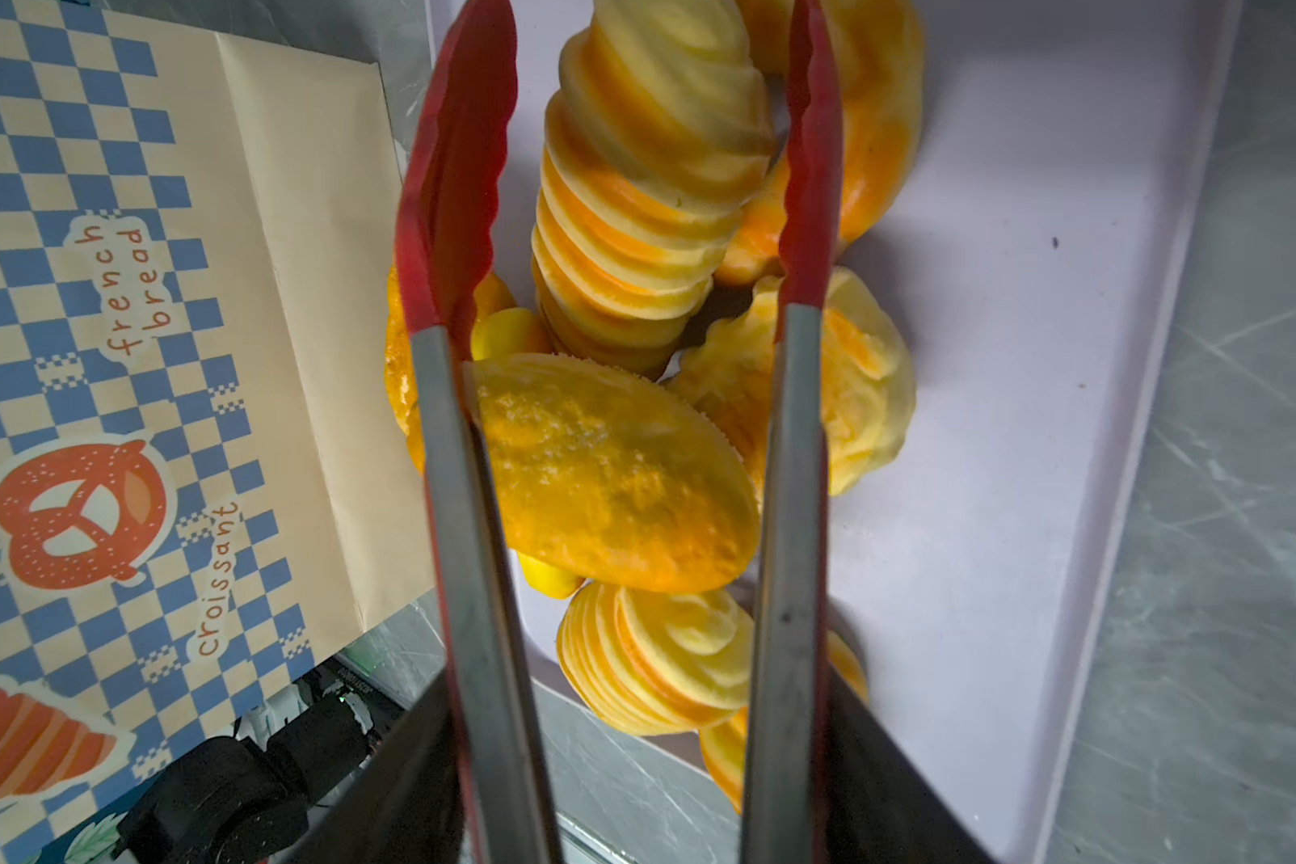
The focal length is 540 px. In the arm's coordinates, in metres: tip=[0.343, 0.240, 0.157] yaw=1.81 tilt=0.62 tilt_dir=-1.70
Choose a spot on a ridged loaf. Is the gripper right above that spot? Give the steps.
Ridged loaf: pixel (644, 183)
Going straight down, the gripper lands at: (758, 522)
Error right in the picture ≈ -0.032 m
Error up in the picture ≈ 0.081 m
Picture right, in the arm's axes = (cos(yaw), sin(yaw)) = (cos(1.81), sin(1.81)) = (-0.237, 0.972)
Picture up, in the arm's axes = (-sin(yaw), cos(yaw)) = (-0.972, -0.237)
Move = error right × picture right + error up × picture up = -0.032 × (-0.237, 0.972) + 0.081 × (-0.972, -0.237) = (-0.071, -0.050) m
New position = tip + move = (0.343, 0.240) + (-0.071, -0.050) = (0.272, 0.190) m
Distance to move = √((-0.071)² + (-0.050)²) = 0.087 m
Lined up (within 0.02 m)? 0.087 ≥ 0.02, so no
